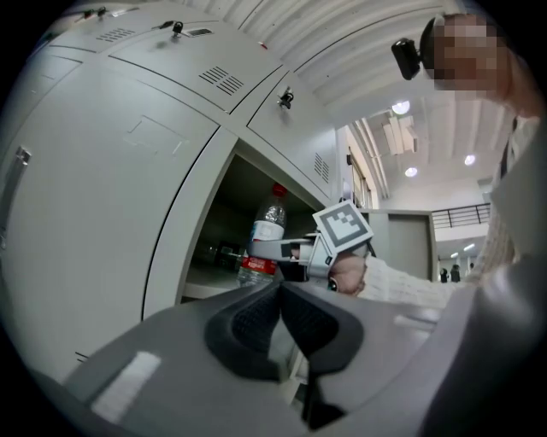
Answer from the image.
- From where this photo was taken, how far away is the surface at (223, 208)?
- 51.5 cm
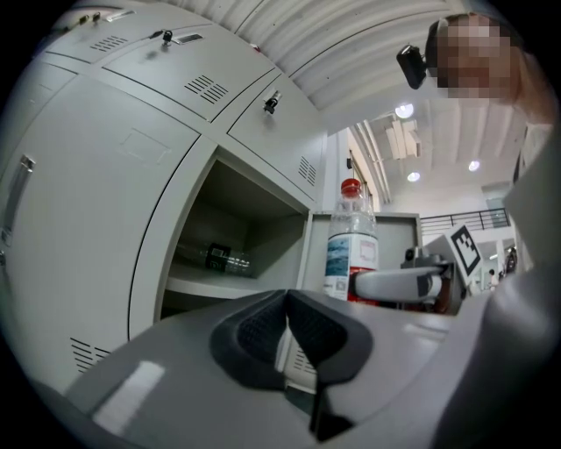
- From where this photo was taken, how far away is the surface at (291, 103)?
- 31.8 cm
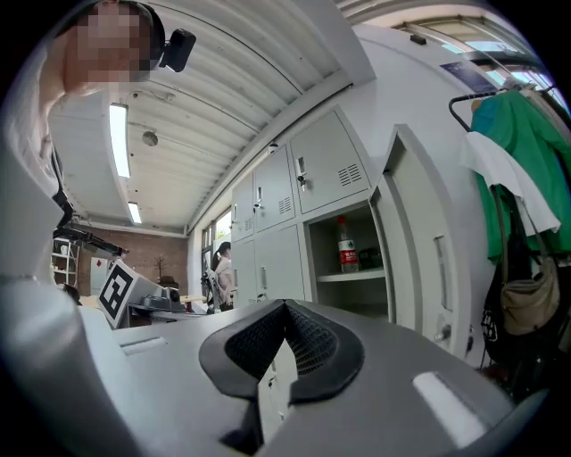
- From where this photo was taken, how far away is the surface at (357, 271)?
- 45.0 cm
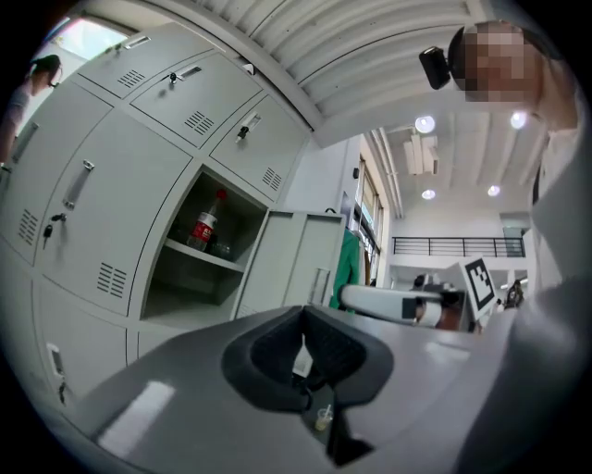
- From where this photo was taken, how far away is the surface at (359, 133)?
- 114.6 cm
